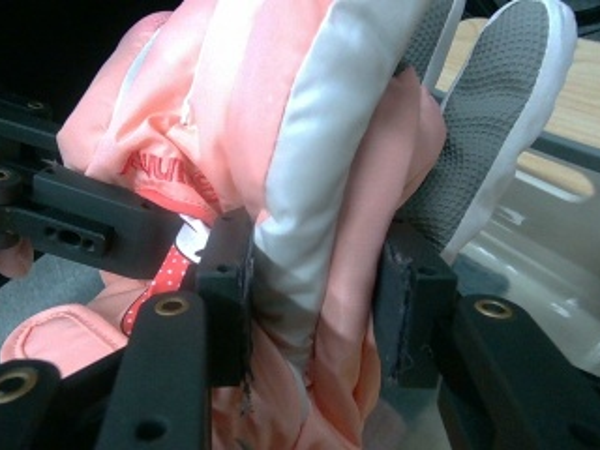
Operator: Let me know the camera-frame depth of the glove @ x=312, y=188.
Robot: That's 7.5 cm.
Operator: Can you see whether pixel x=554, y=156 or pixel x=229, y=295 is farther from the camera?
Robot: Pixel x=554, y=156 is further away.
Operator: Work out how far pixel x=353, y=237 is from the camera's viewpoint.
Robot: Looks like 8.5 cm.
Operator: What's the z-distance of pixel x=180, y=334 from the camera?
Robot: 5.9 cm, roughly.
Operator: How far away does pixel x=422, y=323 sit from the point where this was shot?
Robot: Roughly 7.7 cm.
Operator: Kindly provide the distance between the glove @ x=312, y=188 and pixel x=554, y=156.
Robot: 18.6 cm or so.
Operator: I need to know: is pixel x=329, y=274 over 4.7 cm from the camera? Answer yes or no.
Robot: Yes
